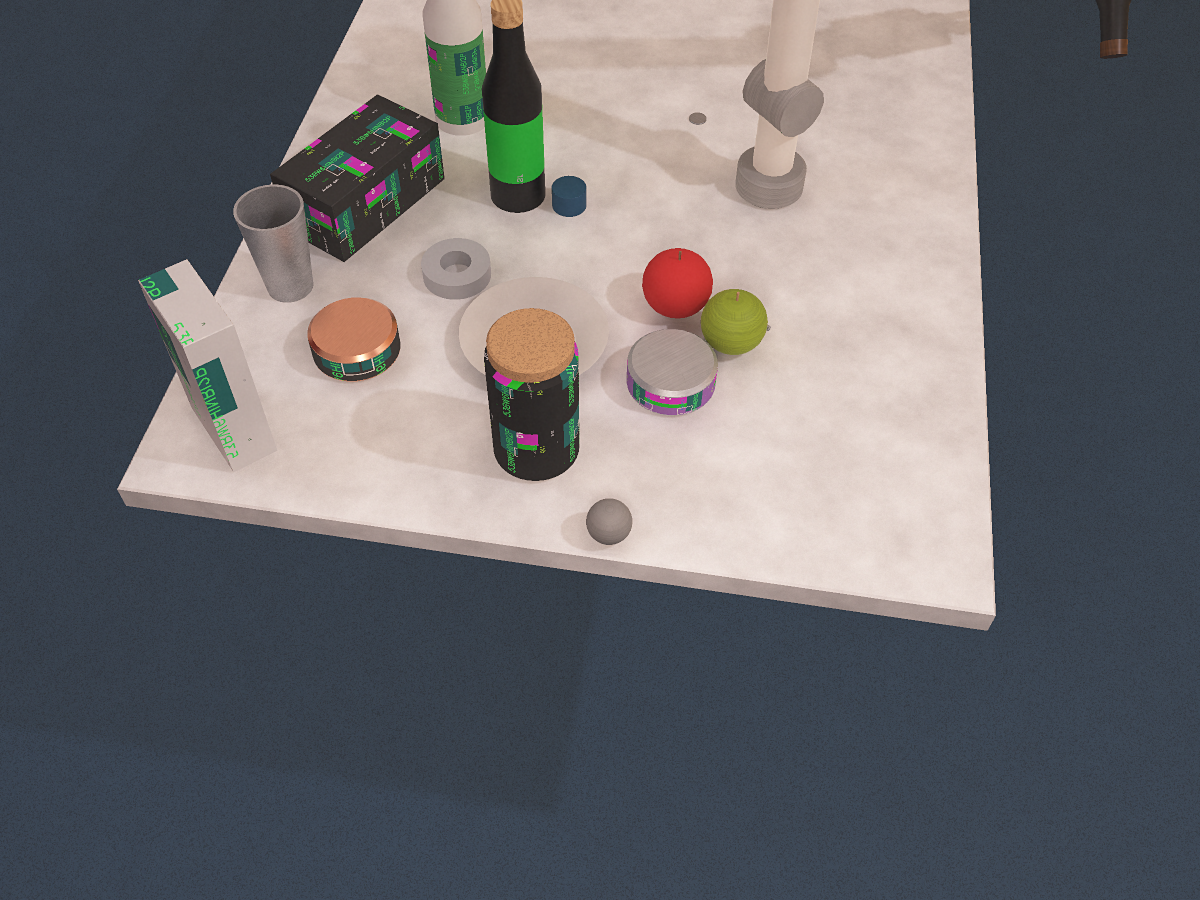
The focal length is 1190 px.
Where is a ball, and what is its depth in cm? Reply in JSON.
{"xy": [609, 521], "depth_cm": 99.6}
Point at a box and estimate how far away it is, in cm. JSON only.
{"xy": [364, 174], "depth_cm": 120.1}
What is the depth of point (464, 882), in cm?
149.2
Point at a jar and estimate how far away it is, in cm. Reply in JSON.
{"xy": [533, 393], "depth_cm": 96.2}
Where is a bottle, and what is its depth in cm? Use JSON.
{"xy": [513, 115], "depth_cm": 118.0}
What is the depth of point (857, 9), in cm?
151.9
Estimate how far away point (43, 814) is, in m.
1.540
